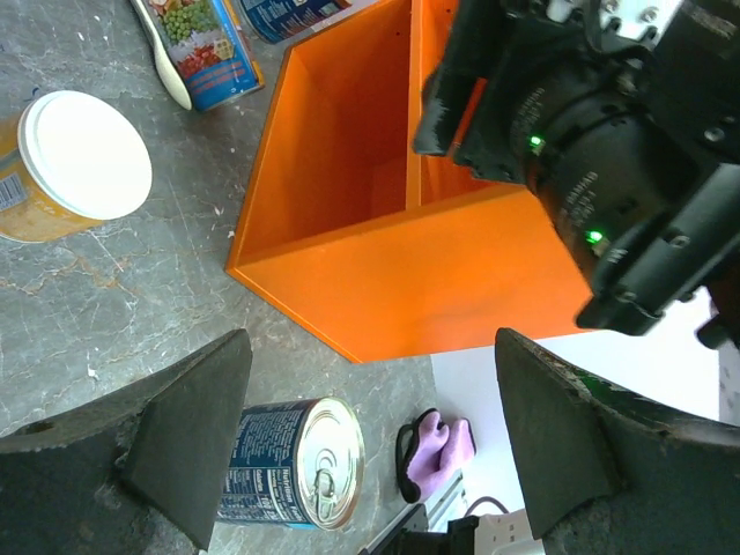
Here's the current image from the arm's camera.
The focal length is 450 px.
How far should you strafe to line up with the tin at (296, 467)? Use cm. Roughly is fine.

left by 5 cm

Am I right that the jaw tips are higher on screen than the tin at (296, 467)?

yes

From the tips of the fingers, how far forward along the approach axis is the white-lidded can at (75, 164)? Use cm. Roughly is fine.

roughly 11 cm

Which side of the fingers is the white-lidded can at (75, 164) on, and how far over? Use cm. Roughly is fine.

left by 15 cm

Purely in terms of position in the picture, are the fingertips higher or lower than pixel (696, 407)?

higher

